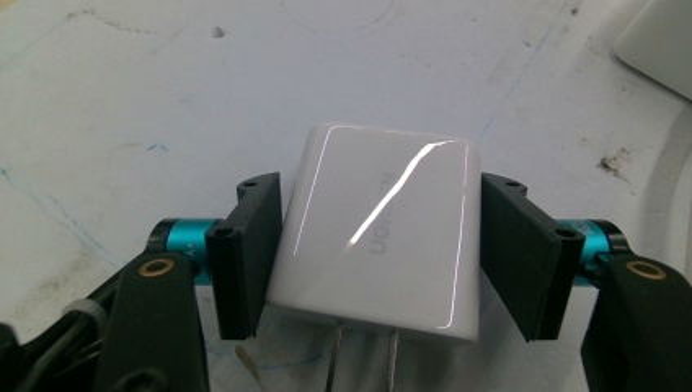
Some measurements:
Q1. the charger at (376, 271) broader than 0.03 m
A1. yes

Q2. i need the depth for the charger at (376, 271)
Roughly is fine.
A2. 0.07 m

